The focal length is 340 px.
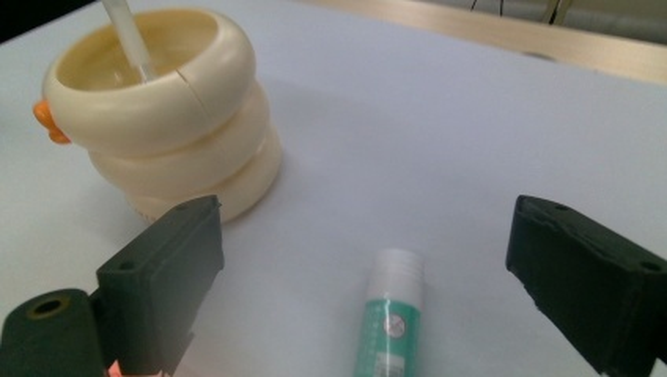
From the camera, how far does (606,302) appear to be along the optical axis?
0.214 feet

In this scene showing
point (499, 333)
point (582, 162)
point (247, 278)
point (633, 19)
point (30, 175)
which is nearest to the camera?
point (499, 333)

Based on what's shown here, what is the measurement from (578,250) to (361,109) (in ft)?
0.70

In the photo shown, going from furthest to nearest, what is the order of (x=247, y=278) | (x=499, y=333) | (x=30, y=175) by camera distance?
1. (x=30, y=175)
2. (x=247, y=278)
3. (x=499, y=333)

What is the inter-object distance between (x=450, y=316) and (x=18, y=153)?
347 millimetres

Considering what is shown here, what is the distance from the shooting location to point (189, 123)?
0.15 m

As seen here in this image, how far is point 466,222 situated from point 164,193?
0.17 metres

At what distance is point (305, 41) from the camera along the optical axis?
34.5 cm

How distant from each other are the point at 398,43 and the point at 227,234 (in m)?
0.24

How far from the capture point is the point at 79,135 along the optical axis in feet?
0.48

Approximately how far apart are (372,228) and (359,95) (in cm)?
12.9

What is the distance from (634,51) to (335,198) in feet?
1.08

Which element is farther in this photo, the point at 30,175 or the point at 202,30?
the point at 30,175

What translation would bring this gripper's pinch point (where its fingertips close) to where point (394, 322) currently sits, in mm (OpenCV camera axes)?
(17, 50, 30)

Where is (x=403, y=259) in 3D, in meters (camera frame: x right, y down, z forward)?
(0.033, 0.034, 0.161)

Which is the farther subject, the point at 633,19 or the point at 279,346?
the point at 633,19

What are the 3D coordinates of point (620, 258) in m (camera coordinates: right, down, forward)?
(0.054, 0.013, 0.064)

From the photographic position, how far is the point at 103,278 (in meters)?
0.06

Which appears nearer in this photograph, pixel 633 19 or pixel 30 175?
pixel 30 175

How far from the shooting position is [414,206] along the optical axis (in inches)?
8.20

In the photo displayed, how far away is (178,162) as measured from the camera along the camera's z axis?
0.17m

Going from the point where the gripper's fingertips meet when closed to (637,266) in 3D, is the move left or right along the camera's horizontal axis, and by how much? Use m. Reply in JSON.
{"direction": "right", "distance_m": 0.046}

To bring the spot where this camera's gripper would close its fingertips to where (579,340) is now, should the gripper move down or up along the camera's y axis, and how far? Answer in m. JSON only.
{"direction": "down", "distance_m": 0.026}

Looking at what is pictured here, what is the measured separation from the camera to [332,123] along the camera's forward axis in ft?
0.86

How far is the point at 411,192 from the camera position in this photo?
215 mm

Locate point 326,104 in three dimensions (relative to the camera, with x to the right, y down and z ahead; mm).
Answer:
(-5, -68, 278)

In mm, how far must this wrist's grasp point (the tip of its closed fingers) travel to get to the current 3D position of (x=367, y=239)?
88
